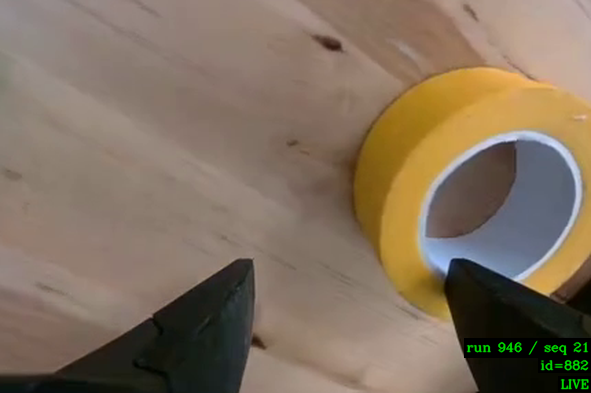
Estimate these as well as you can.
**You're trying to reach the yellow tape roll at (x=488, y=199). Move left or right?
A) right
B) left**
A

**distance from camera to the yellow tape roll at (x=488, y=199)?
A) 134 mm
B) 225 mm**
A

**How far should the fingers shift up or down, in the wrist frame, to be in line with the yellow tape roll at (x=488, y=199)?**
9 mm up

